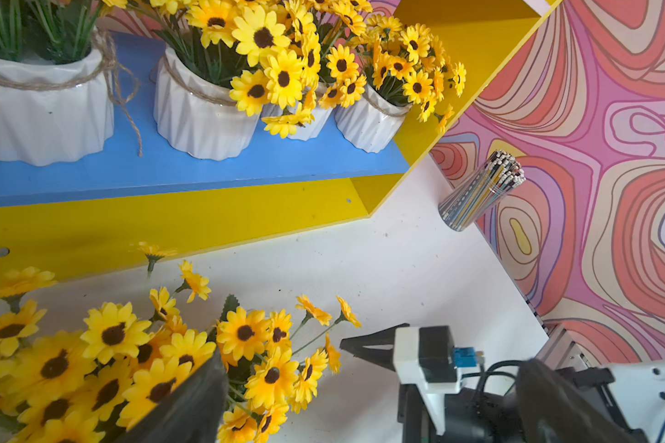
(1) Suppose you trimmed away the left half of the picture. Would most of the sunflower pot at (204, 128) remain?
Solution: no
(2) A card covers exactly one half of the image, left or right. Which half must it be if the sunflower pot at (204, 128) is showing?
Solution: right
